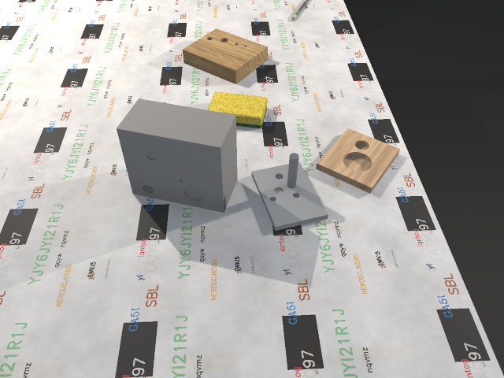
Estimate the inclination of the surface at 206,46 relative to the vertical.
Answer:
90 degrees.
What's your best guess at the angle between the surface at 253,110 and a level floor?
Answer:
0 degrees.
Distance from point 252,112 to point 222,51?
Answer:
20.2 cm.
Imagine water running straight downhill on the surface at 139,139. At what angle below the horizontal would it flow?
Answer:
90 degrees.
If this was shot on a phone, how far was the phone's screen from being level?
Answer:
44 degrees.
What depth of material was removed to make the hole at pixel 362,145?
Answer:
0.9 cm.
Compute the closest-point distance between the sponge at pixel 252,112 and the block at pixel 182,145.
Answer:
12.5 cm.
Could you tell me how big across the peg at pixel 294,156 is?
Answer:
1.4 cm.
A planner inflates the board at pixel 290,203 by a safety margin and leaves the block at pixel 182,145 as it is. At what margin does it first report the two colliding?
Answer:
2.4 cm.
